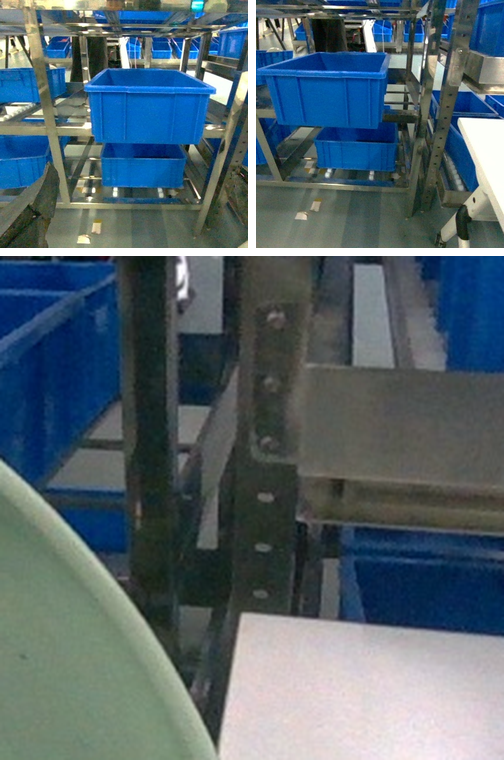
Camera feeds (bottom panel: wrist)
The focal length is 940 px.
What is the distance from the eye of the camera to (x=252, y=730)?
0.573m

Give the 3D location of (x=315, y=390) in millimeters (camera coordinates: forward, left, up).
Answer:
(583, -36, 69)

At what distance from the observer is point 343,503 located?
0.641 meters

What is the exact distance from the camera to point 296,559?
2.609 feet

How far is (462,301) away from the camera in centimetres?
57.9

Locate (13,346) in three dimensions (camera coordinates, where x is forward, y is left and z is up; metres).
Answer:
(0.812, 0.208, 0.141)

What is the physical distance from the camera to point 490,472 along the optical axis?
0.589 meters

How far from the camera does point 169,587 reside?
79.3 centimetres

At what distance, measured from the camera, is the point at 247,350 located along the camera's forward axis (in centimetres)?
70.8

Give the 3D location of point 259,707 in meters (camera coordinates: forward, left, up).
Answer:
(0.592, -0.004, -0.126)

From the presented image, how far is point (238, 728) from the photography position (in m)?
0.573

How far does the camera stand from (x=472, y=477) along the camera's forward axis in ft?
1.942
